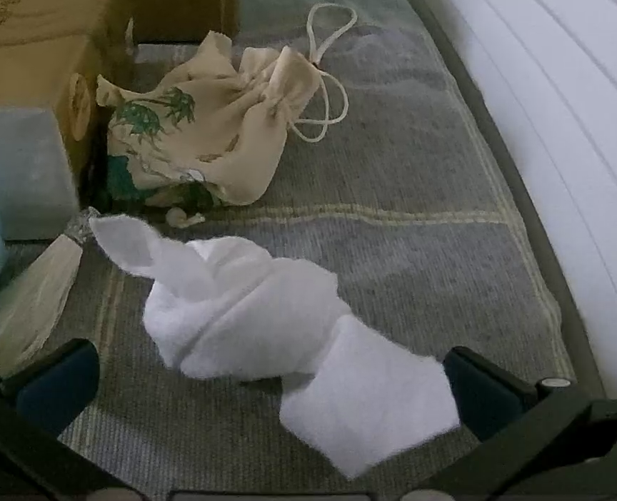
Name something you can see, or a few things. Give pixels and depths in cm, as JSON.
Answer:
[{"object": "cream tassel", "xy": [33, 293], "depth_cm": 15.4}, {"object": "crumpled white cloth", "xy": [261, 307], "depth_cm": 12.3}, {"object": "printed drawstring bag", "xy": [205, 129], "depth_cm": 18.4}]

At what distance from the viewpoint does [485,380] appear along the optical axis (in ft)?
0.360

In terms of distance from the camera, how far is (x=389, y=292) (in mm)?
176

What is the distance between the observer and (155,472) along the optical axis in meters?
0.129

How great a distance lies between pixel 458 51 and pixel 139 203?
0.232 metres

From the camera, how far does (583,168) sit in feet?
0.613

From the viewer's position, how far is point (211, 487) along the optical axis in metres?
0.128

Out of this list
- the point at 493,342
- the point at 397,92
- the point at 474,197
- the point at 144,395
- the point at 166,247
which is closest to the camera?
the point at 166,247

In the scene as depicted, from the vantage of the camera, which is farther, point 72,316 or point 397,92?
point 397,92

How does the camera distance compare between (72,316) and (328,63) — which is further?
(328,63)

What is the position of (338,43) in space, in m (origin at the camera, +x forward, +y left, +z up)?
(0.278, -0.017, 0.113)

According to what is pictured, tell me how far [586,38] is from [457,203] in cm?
8.7

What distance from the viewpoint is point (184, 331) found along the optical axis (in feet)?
0.403

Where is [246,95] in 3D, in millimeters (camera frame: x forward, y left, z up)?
(192, 23, 58)

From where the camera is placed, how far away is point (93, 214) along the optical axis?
6.60 inches

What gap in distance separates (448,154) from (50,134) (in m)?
0.162

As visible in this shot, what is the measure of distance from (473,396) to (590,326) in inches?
3.69

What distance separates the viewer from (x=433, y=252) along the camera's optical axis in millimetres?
189
